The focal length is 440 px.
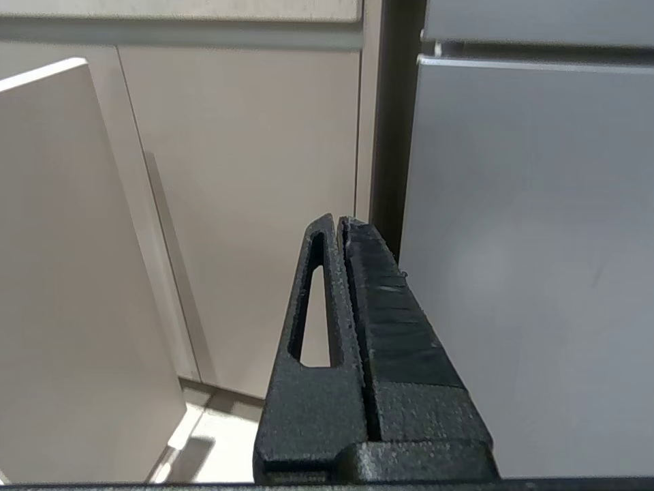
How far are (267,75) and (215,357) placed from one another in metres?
0.558

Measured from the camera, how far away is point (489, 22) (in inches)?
14.05

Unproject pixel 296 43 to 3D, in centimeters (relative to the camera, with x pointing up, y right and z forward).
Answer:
(22.0, -3.4, 47.7)

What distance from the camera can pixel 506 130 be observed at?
0.397 m

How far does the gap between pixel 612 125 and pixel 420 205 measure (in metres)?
0.176

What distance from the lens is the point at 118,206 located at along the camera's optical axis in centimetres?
58.1

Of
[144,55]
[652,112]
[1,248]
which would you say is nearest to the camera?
[652,112]

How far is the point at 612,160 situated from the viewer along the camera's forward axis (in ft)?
1.270

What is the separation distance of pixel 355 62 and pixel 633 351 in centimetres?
43.6

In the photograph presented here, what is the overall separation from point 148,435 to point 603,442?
69.4cm

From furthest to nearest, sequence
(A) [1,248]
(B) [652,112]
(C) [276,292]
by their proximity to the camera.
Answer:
1. (C) [276,292]
2. (A) [1,248]
3. (B) [652,112]

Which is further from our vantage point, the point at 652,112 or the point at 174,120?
the point at 174,120

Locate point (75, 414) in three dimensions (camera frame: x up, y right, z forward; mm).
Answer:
(-227, -338, 564)

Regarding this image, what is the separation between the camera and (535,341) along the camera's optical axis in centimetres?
51.8

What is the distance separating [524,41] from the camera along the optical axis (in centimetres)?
35.7

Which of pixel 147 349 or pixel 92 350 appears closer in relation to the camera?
pixel 92 350

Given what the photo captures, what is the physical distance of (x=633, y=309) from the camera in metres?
0.460

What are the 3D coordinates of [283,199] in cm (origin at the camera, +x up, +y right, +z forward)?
(6.2, -6.1, 59.8)

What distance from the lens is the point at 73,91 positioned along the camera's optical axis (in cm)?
47.9

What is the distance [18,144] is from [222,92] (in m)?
0.229

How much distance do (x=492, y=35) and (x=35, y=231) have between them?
48.9 centimetres

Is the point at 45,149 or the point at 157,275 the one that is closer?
the point at 45,149

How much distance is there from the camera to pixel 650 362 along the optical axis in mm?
490
